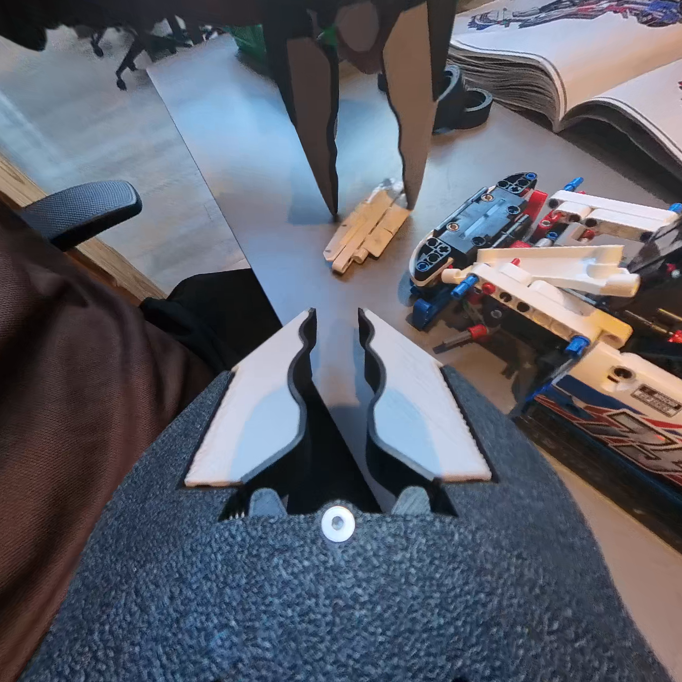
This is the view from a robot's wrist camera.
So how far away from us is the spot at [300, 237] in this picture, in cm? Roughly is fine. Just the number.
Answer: 23
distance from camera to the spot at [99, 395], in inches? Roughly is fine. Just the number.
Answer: 7
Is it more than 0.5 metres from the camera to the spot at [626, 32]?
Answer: No
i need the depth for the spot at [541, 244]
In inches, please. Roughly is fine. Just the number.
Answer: 6
